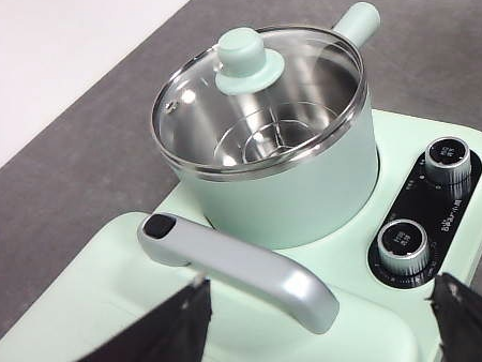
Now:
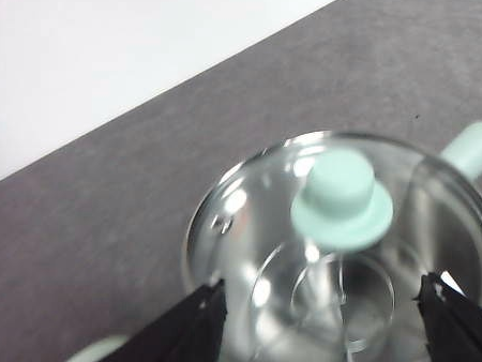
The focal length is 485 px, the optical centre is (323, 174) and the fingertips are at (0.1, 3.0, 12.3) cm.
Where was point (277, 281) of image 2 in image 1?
[238, 155]
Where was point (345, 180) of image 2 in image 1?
[242, 46]
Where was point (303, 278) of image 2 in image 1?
[250, 142]
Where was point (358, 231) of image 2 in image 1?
[262, 80]
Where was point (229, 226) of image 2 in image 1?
[179, 104]
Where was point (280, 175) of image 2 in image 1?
[213, 75]
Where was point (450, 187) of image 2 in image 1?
[330, 46]
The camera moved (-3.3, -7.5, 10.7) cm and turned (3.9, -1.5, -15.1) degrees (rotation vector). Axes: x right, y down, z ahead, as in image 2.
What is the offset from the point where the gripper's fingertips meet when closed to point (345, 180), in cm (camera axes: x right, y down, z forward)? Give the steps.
In image 1: (242, 46)
Lens distortion: small
Corrected for the turn = (242, 46) rotated by (-3.9, 1.5, 15.1) degrees = (287, 66)
Shift in y = 66 - 180 = -114 px
Pixels from centre = 66 - 174 = -108 px
Depth = (focal length · move down - pixels from centre · move ahead) / shift = (485 · (-7.5) - (-108) · 10.7) / (-114) = (-3637.5 - (-1155.6)) / (-114) = -2481.9 / (-114) = 21.8 cm
Right of the camera = (x - centre x) · depth / focal length = (345 - 323) · 21.8 / 485 = 1.0 cm
Down from the camera = (y - centre y) · depth / focal length = (180 - 174) · 21.8 / 485 = 0.3 cm
From the fingertips = (right, down, depth) - fingertips = (1.0, 0.3, 21.8) - (0.1, 3.0, 12.3) = (0.9, -2.7, 9.5) cm
Between the fingers? no
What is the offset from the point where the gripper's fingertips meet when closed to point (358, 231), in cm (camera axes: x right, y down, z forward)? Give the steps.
In image 1: (262, 80)
Lens distortion: small
Corrected for the turn = (262, 80) rotated by (-3.9, 1.5, 15.1) degrees = (297, 103)
Shift in y = 103 - 231 = -128 px
Pixels from centre = 103 - 174 = -71 px
Depth = (focal length · move down - pixels from centre · move ahead) / shift = (485 · (-7.5) - (-71) · 10.7) / (-128) = (-3637.5 - (-759.7)) / (-128) = -2877.8 / (-128) = 22.5 cm
Right of the camera = (x - centre x) · depth / focal length = (358 - 323) · 22.5 / 485 = 1.6 cm
Down from the camera = (y - centre y) · depth / focal length = (231 - 174) · 22.5 / 485 = 2.6 cm
From the fingertips = (right, down, depth) - fingertips = (1.6, 2.6, 22.5) - (0.1, 3.0, 12.3) = (1.5, -0.4, 10.2) cm
Between the fingers? no
